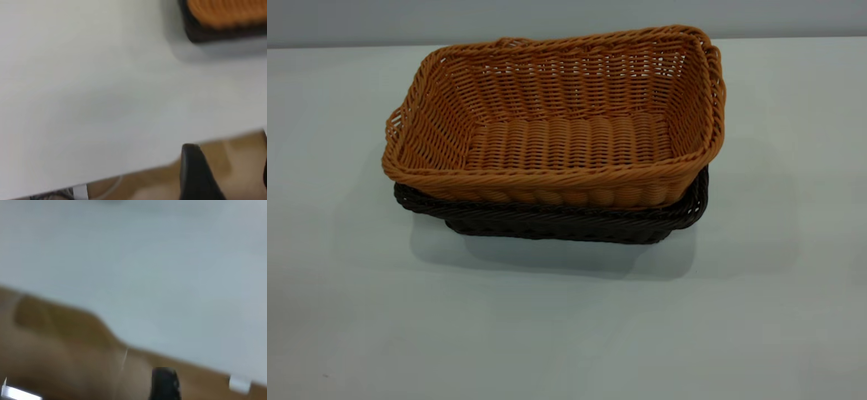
What's the z-distance of the surface at (81, 365) from the camera in centimeters?

Roughly 144.2 cm

What's the z-distance of the surface at (129, 390) from the camera in centimeters?

Roughly 141.8 cm

What's the z-distance of the surface at (131, 323) from the camera in centimeters?

Roughly 44.0 cm

What's the z-distance of the surface at (221, 207) from the camera in centimeters?

Roughly 44.3 cm

